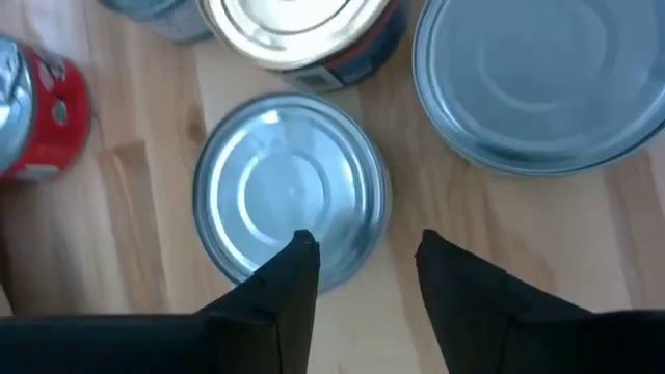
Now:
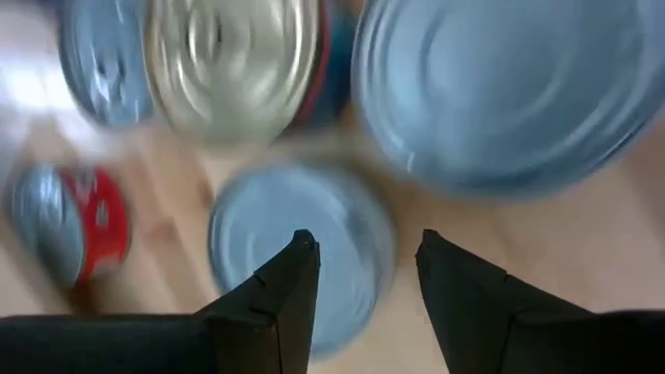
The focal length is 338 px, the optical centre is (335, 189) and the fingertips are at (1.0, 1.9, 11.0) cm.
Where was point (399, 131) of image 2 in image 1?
[447, 99]
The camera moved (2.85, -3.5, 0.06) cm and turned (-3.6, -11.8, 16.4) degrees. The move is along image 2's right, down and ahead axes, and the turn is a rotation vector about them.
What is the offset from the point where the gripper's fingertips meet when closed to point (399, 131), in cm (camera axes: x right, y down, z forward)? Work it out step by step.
In image 1: (447, 99)
Lens distortion: small
Corrected for the turn = (447, 99) rotated by (3.6, 11.8, -16.4) degrees = (496, 25)
Parallax in y = 25 - 131 = -106 px
Pixels from centre = 25 - 189 = -164 px
Depth = (focal length * move down - pixels from centre * move ahead) / parallax = (338 * (-3.5) - (-164) * 0.06) / (-106) = (-1183 - (-9.84)) / (-106) = -1173.16 / (-106) = 11.1 cm
Right of the camera = (x - centre x) * depth / focal length = (399 - 335) * 11.1 / 338 = 2.1 cm
Down from the camera = (y - centre y) * depth / focal length = (131 - 189) * 11.1 / 338 = -1.9 cm
Offset = (right, down, depth) - fingertips = (2.1, -1.9, 11.1) - (1.0, 1.9, 11.0) = (1.1, -3.8, 0.1) cm
Between the fingers? no
